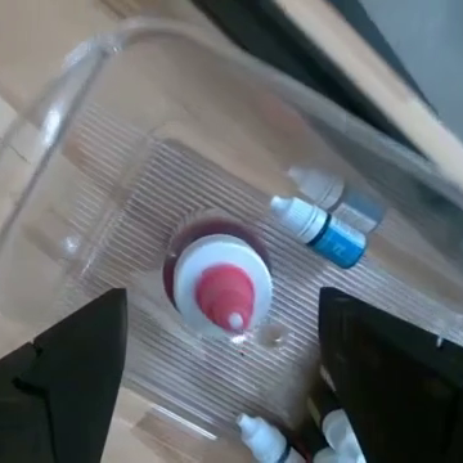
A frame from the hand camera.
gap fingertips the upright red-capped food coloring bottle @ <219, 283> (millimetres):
7
